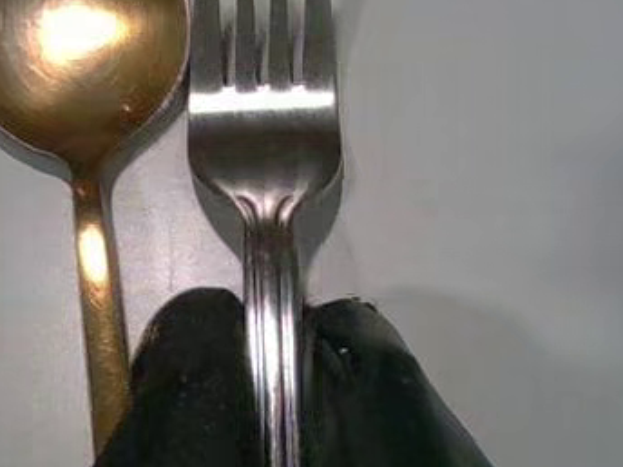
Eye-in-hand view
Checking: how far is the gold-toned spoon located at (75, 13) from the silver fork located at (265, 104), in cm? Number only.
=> 3.7
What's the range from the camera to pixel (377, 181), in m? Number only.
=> 0.123
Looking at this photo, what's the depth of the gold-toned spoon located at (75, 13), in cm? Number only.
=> 11.9
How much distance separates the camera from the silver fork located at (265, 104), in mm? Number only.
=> 112
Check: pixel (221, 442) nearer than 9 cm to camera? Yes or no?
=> yes
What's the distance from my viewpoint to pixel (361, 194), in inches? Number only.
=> 4.8
